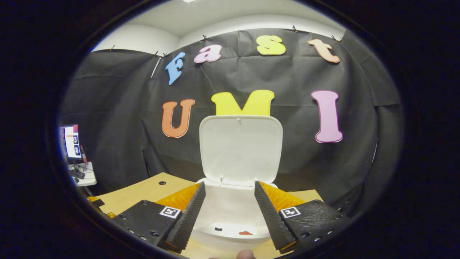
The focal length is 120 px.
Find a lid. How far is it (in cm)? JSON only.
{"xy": [240, 137], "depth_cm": 25.5}
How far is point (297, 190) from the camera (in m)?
0.508
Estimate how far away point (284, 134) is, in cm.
51.4
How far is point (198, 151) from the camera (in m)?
0.682
